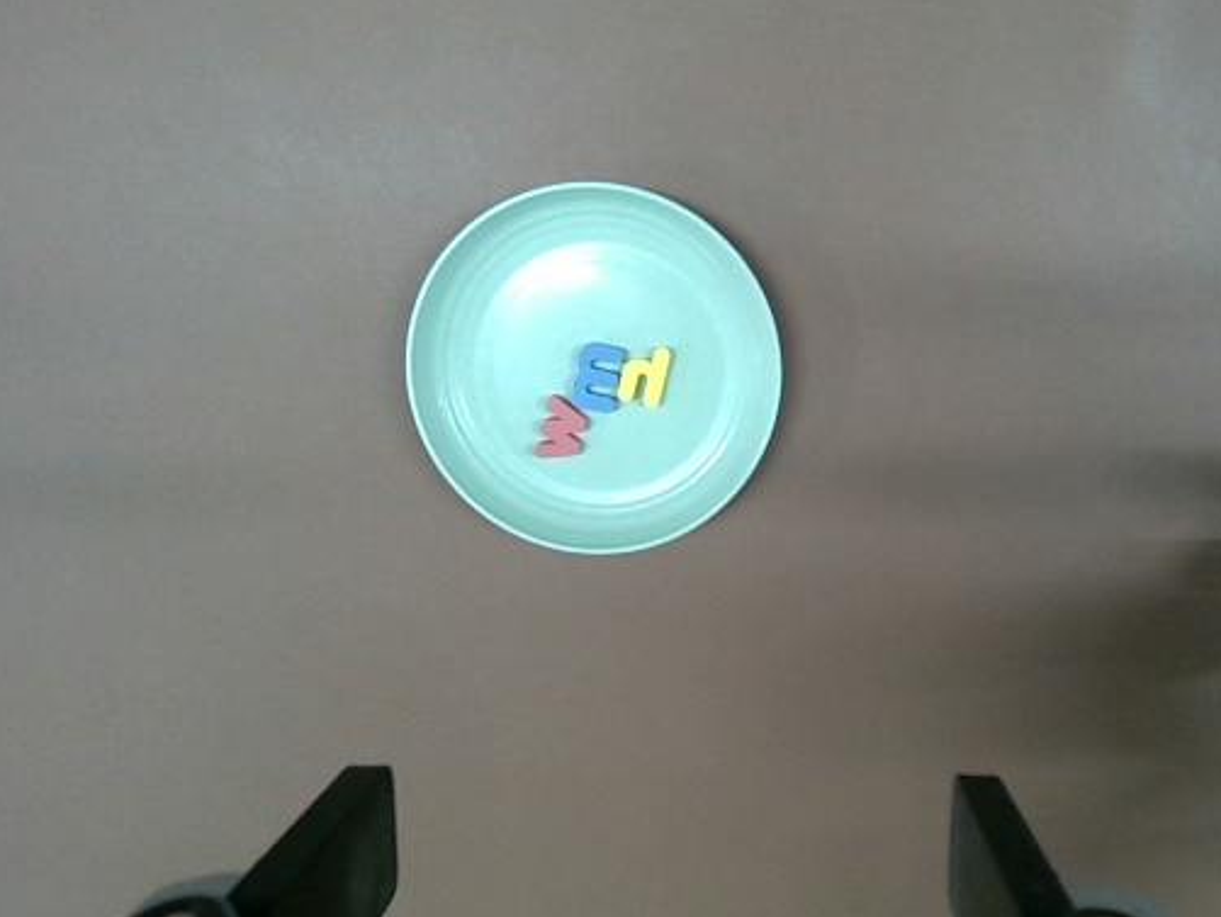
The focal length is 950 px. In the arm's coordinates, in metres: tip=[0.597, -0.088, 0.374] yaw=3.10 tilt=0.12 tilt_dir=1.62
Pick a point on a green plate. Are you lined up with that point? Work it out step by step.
Green plate: at (655, 436)
Going straight down, the gripper lands at: (708, 437)
Offset right in the picture: about -0.029 m
Offset up in the picture: about 0.001 m
Picture right, in the arm's axes = (cos(yaw), sin(yaw)) = (cos(3.10), sin(3.10)) = (-0.999, 0.042)
Picture up, in the arm's axes = (-sin(yaw), cos(yaw)) = (-0.042, -0.999)
Move = offset right * picture right + offset up * picture up = -0.029 * (-0.999, 0.042) + 0.001 * (-0.042, -0.999) = (0.029, -0.002) m
New position = tip + move = (0.597, -0.088) + (0.029, -0.002) = (0.626, -0.090) m
Distance to move = sqrt(0.029^2 + (-0.002)^2) = 0.029 m
Lined up (within 0.02 m)? 0.029 >= 0.02, so no
